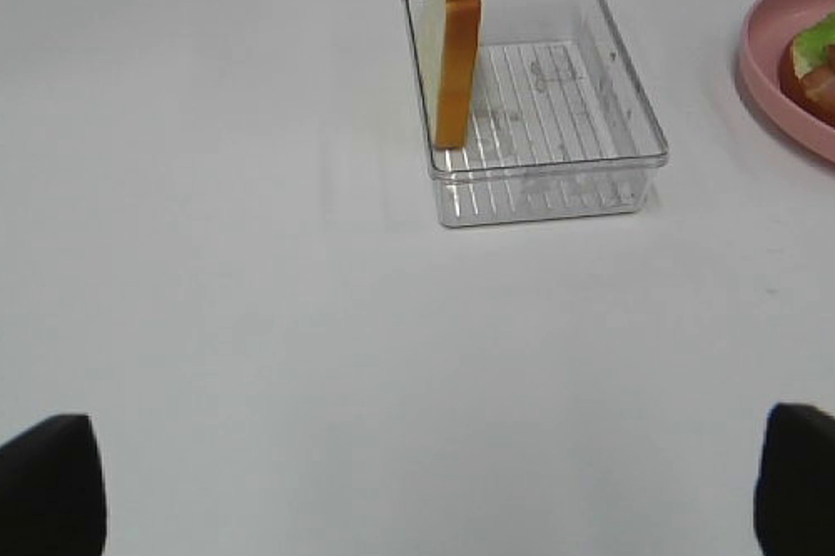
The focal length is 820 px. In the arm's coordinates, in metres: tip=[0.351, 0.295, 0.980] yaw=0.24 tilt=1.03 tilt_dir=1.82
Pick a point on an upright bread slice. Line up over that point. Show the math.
Upright bread slice: at (453, 12)
Spot straight below the gripper: below the picture
Offset right in the picture ≈ 0.014 m
Offset up in the picture ≈ 0.335 m
Picture right, in the arm's axes = (cos(yaw), sin(yaw)) = (cos(0.24), sin(0.24)) = (0.971, 0.238)
Picture up, in the arm's axes = (-sin(yaw), cos(yaw)) = (-0.238, 0.971)
Move = offset right * picture right + offset up * picture up = 0.014 * (0.971, 0.238) + 0.335 * (-0.238, 0.971) = (-0.066, 0.329) m
Goal = tip + move = (0.351, 0.295) + (-0.066, 0.329) = (0.285, 0.624) m
Length of the move = sqrt((-0.066)^2 + 0.329^2) = 0.336 m
Already lined up (within 0.02 m)? 0.336 >= 0.02, so no
